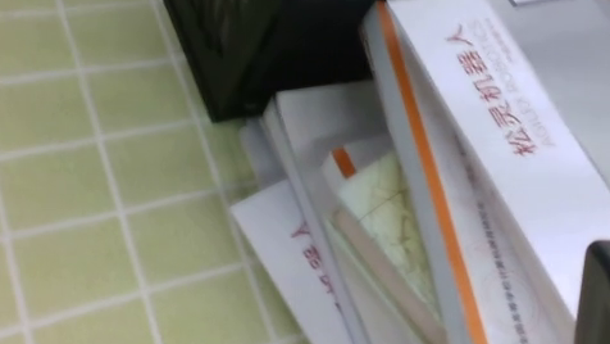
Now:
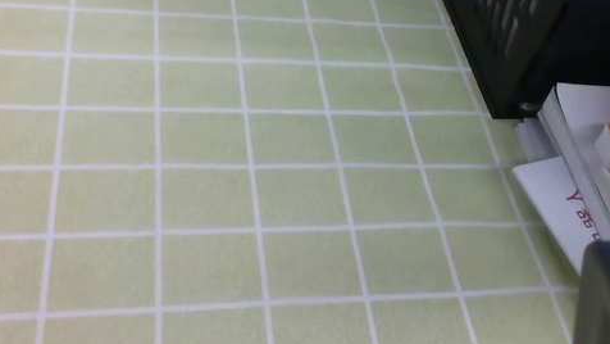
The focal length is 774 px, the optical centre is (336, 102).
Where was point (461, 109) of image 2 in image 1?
[174, 119]
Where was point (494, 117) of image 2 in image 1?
[214, 121]
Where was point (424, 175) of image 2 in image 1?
[125, 224]
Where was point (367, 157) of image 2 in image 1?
[47, 214]
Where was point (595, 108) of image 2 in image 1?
[322, 117]
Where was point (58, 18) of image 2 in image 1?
out of view
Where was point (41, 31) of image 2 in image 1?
out of view
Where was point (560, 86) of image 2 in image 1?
[281, 97]
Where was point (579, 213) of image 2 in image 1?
[306, 252]
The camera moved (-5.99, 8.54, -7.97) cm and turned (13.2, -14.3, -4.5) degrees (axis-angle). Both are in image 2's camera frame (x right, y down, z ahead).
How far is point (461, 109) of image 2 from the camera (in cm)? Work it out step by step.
In image 1: (174, 119)
Lens distortion: small
With the camera's turn undone = (174, 119) rotated by (-13.2, 14.3, 4.5) degrees = (360, 295)
Shift in y = 295 - 109 = 186 px
Pixels from centre = 295 - 102 = 193 px
Depth = (focal length * move down - pixels from centre * move ahead) / shift = (774 * 8.54 - 193 * (-7.97)) / 186 = (6609.96 - (-1538.21)) / 186 = 8148.17 / 186 = 43.8 cm
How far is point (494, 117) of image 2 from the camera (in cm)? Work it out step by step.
In image 1: (214, 121)
Lens distortion: small
With the camera's turn undone = (214, 121) rotated by (-13.2, 14.3, 4.5) degrees = (400, 301)
Shift in y = 301 - 117 = 184 px
Pixels from centre = 301 - 102 = 199 px
Depth = (focal length * move down - pixels from centre * move ahead) / shift = (774 * 8.54 - 199 * (-7.97)) / 184 = (6609.96 - (-1586.03)) / 184 = 8195.99 / 184 = 44.5 cm
